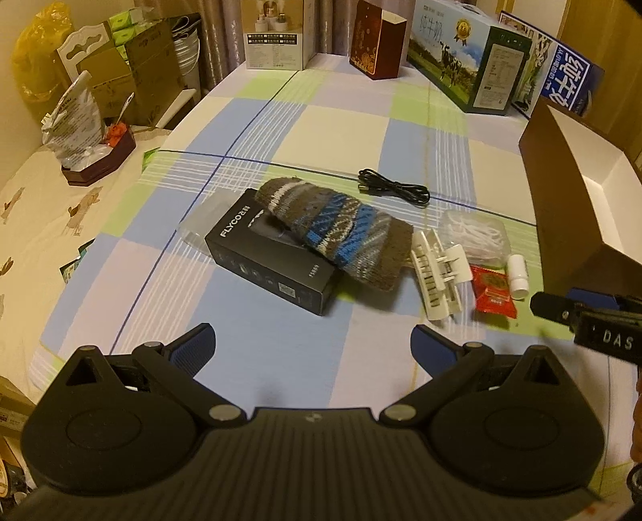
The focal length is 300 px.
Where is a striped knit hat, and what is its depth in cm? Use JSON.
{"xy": [364, 241], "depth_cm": 25.1}
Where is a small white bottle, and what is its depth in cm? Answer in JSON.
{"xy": [516, 265], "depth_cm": 28.3}
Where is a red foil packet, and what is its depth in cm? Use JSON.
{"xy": [491, 288], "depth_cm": 25.7}
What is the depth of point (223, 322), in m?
0.270
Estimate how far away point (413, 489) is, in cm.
3.7
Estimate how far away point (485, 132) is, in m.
0.462
